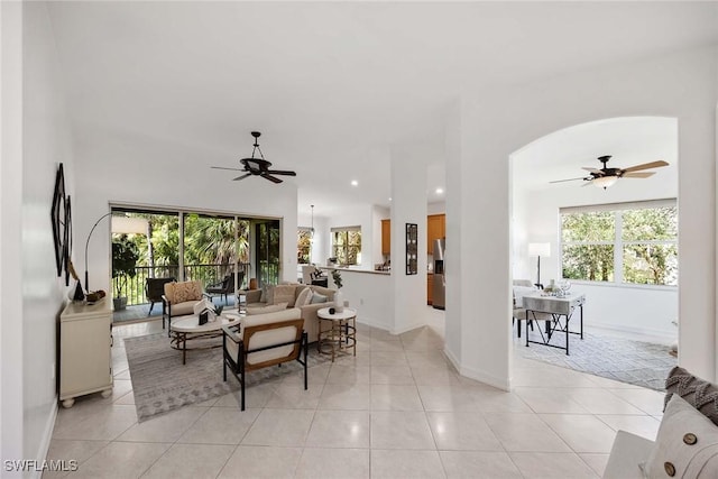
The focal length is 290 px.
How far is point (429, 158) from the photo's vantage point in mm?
5211

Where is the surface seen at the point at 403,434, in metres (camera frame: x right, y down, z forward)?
(0.34, 1.50, 2.20)

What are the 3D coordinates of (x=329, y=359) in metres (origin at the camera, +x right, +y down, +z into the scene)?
(-0.38, 1.53, 3.65)

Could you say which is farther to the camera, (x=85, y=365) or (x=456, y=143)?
(x=456, y=143)

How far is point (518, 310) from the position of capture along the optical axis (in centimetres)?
455

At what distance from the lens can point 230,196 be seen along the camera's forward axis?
6.19m

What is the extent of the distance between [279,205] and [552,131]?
570 cm

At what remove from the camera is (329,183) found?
7.12 m

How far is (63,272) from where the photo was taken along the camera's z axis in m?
3.03

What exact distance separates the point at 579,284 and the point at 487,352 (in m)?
4.29

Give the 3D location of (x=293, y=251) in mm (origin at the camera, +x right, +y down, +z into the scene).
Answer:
(-1656, 311, 7227)

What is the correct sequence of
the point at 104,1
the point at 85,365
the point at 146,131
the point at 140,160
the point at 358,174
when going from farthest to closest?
the point at 358,174
the point at 140,160
the point at 146,131
the point at 85,365
the point at 104,1

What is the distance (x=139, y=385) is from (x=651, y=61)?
5.59 metres

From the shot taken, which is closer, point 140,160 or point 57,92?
point 57,92

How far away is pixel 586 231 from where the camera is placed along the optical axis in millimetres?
5961

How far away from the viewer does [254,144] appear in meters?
4.71

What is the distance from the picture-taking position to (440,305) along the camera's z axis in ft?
22.4

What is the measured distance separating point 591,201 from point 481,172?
420cm

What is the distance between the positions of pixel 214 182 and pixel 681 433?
22.0ft

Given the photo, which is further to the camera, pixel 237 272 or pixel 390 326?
pixel 237 272

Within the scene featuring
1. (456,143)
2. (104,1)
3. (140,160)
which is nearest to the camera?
(104,1)

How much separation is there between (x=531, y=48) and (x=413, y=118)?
1.57 meters

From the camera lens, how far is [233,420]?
2369 millimetres
